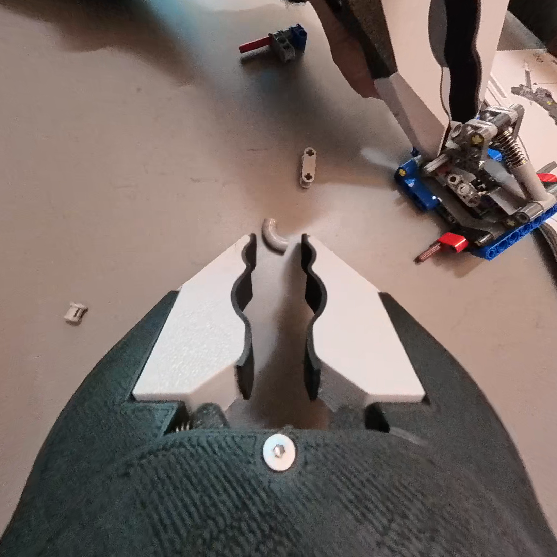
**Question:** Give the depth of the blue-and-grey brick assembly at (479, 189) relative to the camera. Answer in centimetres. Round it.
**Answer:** 15 cm

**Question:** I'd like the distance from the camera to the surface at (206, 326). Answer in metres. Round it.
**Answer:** 0.08 m

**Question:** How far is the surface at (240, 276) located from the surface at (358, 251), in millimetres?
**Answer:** 88 mm

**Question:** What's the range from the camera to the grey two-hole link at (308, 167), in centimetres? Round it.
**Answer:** 16 cm

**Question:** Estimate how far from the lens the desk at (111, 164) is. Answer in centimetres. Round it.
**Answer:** 15 cm

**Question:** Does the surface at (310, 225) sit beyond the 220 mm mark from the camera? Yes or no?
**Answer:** No

